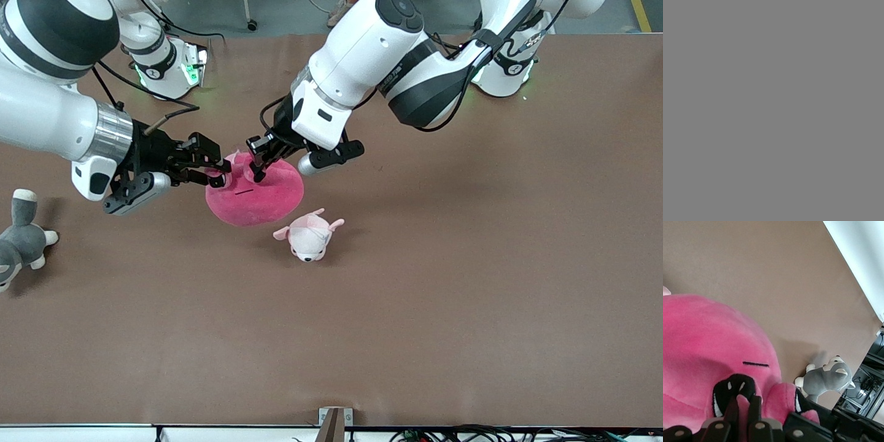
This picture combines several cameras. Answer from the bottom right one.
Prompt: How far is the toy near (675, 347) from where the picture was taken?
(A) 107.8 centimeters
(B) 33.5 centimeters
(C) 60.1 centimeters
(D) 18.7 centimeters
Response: D

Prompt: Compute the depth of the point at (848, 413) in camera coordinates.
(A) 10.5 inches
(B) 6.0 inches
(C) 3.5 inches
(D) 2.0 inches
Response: A

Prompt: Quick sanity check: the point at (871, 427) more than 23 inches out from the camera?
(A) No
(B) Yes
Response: A

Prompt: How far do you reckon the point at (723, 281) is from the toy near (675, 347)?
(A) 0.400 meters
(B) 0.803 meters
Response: A

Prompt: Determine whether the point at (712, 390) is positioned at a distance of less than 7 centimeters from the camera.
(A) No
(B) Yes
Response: A

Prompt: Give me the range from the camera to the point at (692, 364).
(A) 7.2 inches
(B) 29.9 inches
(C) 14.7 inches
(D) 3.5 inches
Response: A

